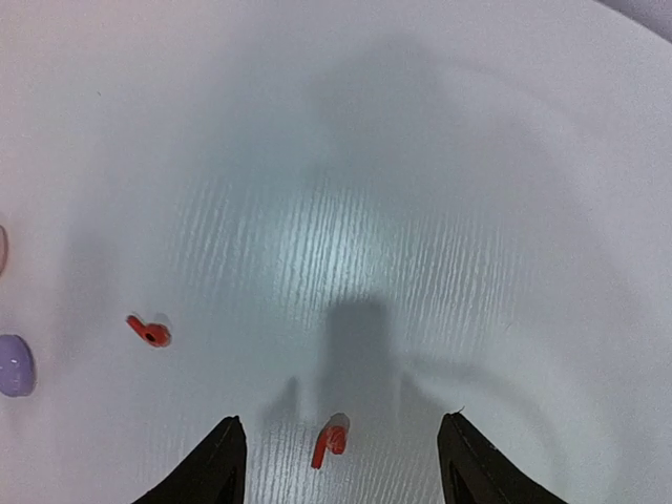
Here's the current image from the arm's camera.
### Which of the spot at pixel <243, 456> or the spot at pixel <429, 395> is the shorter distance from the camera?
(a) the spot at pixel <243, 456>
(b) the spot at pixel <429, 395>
a

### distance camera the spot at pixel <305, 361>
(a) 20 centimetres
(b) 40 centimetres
a

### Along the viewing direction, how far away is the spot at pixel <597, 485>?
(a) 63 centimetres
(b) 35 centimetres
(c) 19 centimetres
c

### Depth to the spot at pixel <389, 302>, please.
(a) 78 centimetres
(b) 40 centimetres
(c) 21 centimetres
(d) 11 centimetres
c

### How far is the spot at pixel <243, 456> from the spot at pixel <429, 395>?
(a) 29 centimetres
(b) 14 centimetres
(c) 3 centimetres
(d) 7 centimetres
b

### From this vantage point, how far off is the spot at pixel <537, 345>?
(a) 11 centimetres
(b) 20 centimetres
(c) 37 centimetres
b

